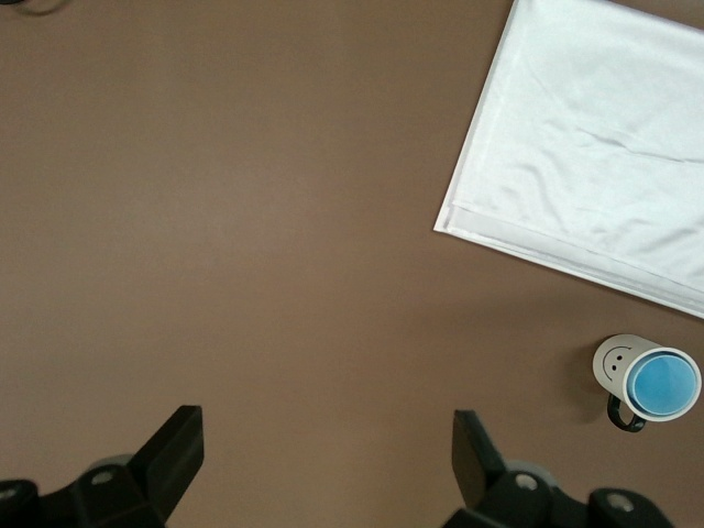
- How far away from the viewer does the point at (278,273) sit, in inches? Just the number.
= 24.2
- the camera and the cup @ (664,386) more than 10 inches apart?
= yep
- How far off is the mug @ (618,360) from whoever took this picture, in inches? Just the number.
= 21.9
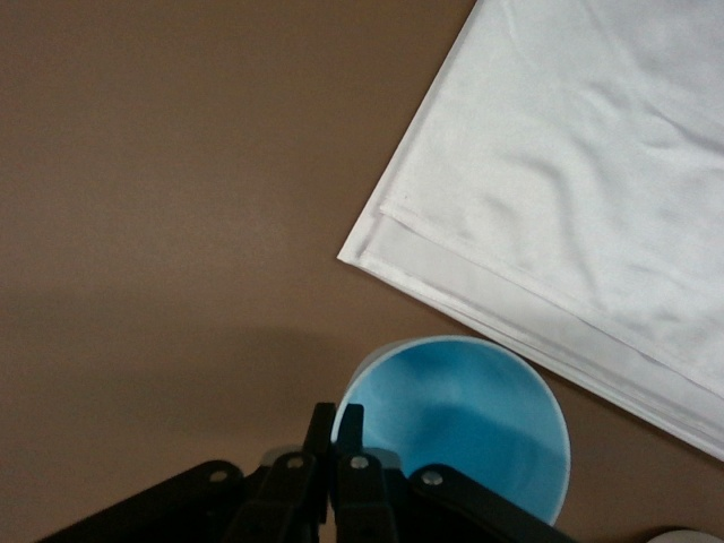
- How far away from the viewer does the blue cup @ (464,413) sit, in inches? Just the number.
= 7.7
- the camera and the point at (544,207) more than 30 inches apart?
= nope
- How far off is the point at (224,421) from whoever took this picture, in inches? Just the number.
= 12.0
